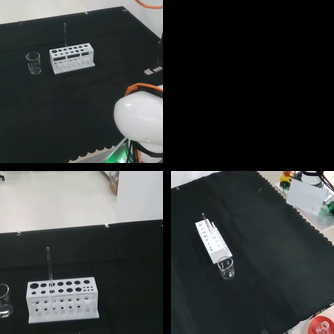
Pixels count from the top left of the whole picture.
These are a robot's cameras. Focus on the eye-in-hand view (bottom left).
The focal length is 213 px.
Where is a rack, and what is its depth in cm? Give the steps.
Pixel: (62, 303)
Endpoints: (26, 302), (97, 297)
Size in pixels = √((97 - 26)² + (302 - 297)²) = 71 px
Real size ≈ 22.8 cm
Distance = focal length · real size / size in pixels = 213 · 22.8 / 71 = 68.4 cm
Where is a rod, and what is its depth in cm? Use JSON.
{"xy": [50, 269], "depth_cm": 66.3}
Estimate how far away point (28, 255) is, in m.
1.009
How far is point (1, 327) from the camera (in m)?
0.685
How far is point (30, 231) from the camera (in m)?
1.203
